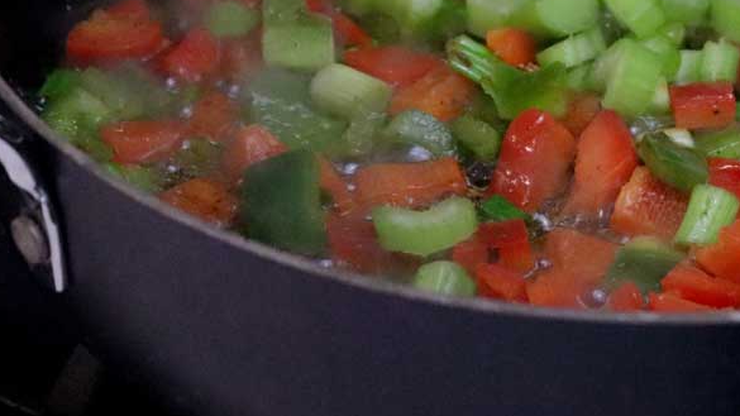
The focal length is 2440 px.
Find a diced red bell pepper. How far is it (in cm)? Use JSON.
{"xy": [407, 182], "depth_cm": 54.6}
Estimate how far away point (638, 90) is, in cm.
57.1
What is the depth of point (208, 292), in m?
0.438
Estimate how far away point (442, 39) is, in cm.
60.5
